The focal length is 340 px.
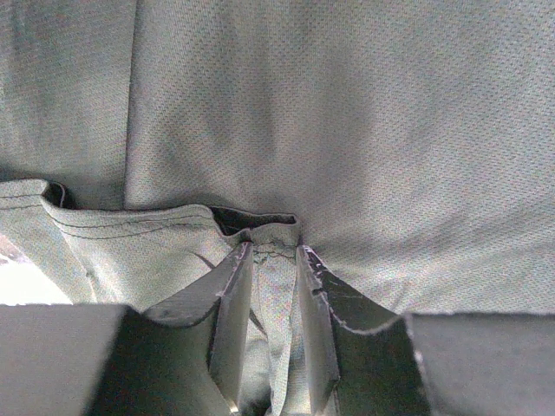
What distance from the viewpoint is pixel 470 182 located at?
125mm

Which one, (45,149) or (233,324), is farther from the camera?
(45,149)

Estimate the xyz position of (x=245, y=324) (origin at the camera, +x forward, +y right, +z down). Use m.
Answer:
(0.127, -0.012, 0.043)

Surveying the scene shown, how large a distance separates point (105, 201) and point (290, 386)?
147 mm

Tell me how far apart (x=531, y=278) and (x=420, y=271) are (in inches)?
1.71

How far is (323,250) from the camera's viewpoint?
14.9 cm

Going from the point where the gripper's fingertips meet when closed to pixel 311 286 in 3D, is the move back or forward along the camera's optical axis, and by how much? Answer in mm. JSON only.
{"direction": "back", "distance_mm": 51}

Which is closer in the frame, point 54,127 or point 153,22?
point 153,22

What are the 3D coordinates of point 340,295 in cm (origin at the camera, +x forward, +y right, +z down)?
(9.1, 1.7, 2.3)

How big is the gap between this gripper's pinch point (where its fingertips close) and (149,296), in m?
0.08

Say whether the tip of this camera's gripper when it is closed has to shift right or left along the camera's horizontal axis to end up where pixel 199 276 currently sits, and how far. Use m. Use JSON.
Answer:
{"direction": "left", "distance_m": 0.039}

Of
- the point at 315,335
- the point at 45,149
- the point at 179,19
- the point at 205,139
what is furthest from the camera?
the point at 45,149

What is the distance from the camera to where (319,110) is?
0.406 ft

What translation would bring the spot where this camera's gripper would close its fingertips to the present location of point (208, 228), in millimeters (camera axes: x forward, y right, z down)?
(1, -29, -12)

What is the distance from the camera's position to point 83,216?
0.15m

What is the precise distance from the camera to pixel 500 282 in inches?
5.60

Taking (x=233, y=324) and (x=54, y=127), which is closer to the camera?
(x=233, y=324)

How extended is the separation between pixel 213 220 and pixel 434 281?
0.10 metres

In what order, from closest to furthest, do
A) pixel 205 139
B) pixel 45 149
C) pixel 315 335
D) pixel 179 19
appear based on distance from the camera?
1. pixel 315 335
2. pixel 179 19
3. pixel 205 139
4. pixel 45 149

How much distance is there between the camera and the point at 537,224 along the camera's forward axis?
0.13m

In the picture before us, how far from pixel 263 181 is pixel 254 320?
0.08m

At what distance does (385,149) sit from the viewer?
0.13 meters

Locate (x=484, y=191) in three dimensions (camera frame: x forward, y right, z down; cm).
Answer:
(12.6, 7.7, -0.7)

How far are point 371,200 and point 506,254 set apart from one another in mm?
59

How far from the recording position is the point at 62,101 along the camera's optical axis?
14.3 centimetres

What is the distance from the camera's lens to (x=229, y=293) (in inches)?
3.59

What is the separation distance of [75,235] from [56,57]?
0.08 metres
